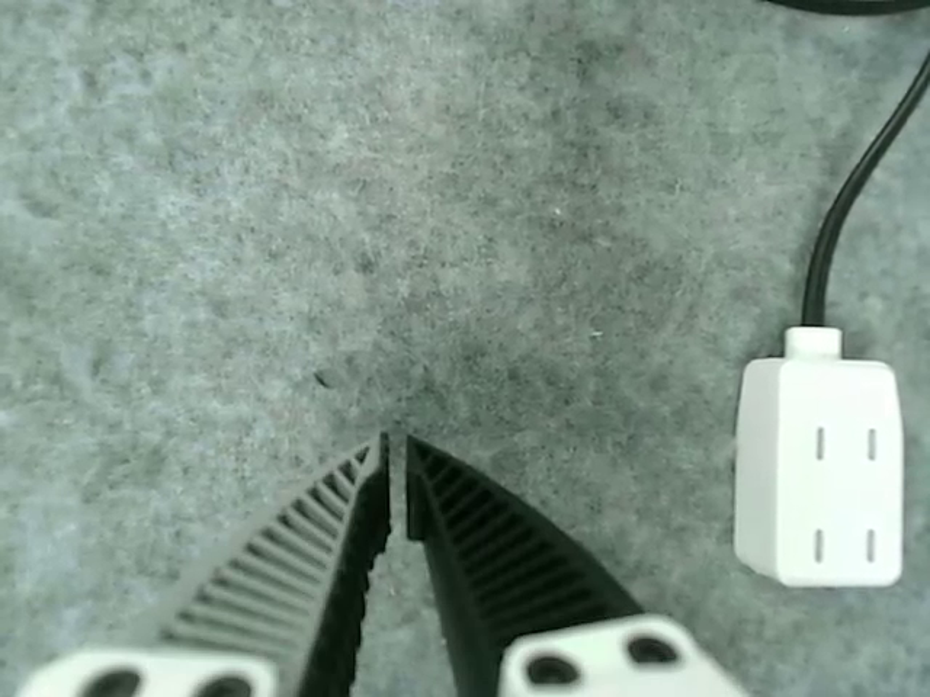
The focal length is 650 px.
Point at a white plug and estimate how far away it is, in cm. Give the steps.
Pixel: (818, 421)
Edge pixels: (817, 586), (822, 329)
Apparent span = sqrt((822 - 817)**2 + (586 - 329)**2) = 257 px
True span ~ 5.7 cm
Distance = focal length * true span / apparent span = 650 * 5.7 / 257 = 14.4 cm
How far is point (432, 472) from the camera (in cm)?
11.9
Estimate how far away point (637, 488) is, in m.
0.155
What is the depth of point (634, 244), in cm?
15.6
